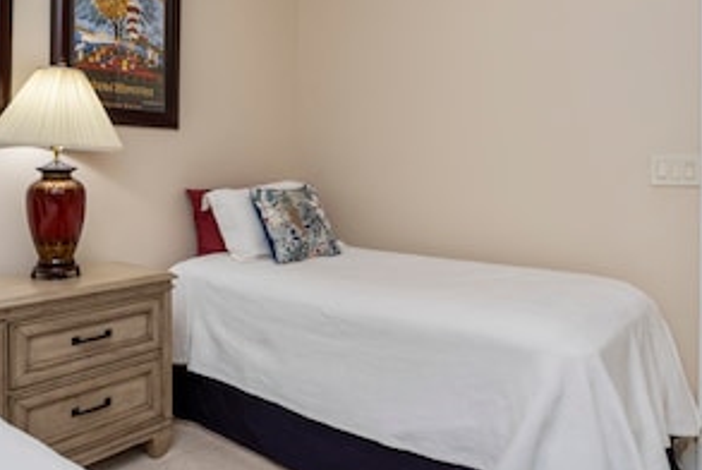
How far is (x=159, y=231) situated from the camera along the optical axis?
9.16 ft

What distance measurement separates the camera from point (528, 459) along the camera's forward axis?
5.44 ft

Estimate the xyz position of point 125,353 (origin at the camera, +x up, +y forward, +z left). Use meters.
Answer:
(-0.40, 2.16, 0.79)

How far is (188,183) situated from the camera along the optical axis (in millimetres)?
2927

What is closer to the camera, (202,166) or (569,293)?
(569,293)

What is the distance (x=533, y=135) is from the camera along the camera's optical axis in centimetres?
265

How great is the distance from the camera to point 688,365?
2.39 m

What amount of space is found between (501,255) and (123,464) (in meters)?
1.74

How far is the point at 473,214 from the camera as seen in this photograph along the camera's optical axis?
9.43 ft

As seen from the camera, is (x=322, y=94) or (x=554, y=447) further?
(x=322, y=94)

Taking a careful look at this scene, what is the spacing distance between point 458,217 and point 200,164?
128 centimetres

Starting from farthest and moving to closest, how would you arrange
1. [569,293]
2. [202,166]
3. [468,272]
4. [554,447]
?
[202,166]
[468,272]
[569,293]
[554,447]

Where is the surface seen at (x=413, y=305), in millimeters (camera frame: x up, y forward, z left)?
(-207, 1981, -188)

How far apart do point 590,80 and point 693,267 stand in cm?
80

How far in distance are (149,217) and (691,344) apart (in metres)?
2.23

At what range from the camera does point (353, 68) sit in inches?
127

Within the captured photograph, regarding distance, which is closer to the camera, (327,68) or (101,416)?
(101,416)

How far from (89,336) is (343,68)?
75.9 inches

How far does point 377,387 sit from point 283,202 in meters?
1.05

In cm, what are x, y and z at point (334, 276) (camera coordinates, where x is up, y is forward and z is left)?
(-14, 237, 7)

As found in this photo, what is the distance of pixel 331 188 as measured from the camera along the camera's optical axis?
11.1 feet

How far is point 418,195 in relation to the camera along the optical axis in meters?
3.05

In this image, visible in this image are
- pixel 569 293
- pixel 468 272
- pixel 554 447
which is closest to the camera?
pixel 554 447
